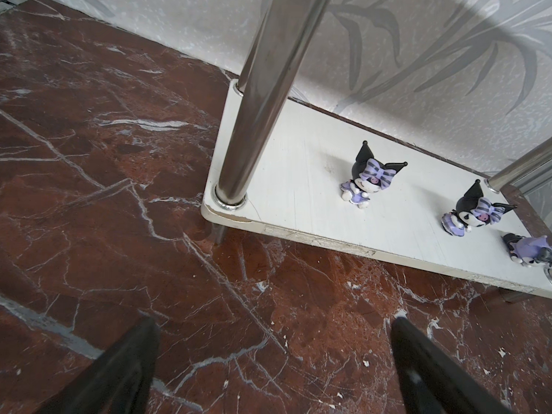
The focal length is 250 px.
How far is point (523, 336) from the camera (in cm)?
35.4
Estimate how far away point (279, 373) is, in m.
0.21
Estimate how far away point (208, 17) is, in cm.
43.2
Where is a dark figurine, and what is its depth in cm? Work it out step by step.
Position in the image: (373, 175)
Endpoints: (352, 168), (387, 187)
Size in the image = √((387 − 352)² + (187 − 168)²) = 40 px
Physical size ≈ 3.8 cm
Depth = focal length × physical size / size in the image = 250 × 3.8 / 40 = 23.8 cm
